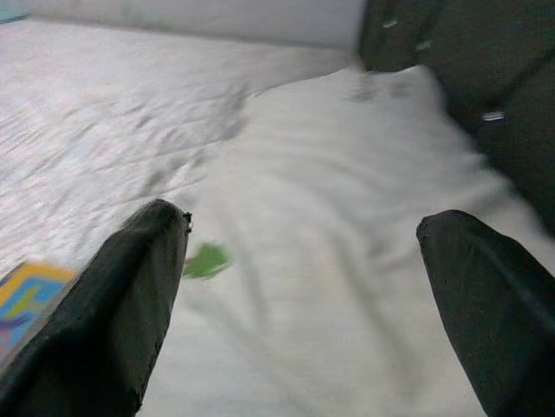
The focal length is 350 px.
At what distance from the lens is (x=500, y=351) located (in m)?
0.070

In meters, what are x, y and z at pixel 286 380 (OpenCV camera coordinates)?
(0.004, 0.092, 0.187)

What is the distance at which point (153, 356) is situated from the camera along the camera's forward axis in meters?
0.079

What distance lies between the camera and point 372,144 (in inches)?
12.34

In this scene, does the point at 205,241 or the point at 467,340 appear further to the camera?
the point at 205,241

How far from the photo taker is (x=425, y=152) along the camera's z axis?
310 mm

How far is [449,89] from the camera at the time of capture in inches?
19.37

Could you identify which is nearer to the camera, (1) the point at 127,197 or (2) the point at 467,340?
(2) the point at 467,340

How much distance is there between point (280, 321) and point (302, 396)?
41 mm

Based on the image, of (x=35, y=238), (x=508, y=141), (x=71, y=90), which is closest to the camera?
(x=508, y=141)

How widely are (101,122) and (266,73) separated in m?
0.501

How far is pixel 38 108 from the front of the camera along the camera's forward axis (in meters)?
0.736

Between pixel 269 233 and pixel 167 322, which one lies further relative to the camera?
pixel 269 233

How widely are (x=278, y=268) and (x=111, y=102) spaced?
0.717 meters

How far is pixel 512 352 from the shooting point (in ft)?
0.218

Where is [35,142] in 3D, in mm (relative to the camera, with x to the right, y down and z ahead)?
(-426, -110, 620)

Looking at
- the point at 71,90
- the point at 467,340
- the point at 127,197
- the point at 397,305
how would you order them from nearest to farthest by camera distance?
1. the point at 467,340
2. the point at 397,305
3. the point at 127,197
4. the point at 71,90

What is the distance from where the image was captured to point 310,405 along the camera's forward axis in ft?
0.583

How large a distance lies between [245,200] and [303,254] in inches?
3.21

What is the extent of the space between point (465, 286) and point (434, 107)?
0.409 meters

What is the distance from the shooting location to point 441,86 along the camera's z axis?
518mm

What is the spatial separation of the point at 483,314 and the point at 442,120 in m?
0.370

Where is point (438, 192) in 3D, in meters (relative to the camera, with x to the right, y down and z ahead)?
(0.119, -0.010, 0.264)
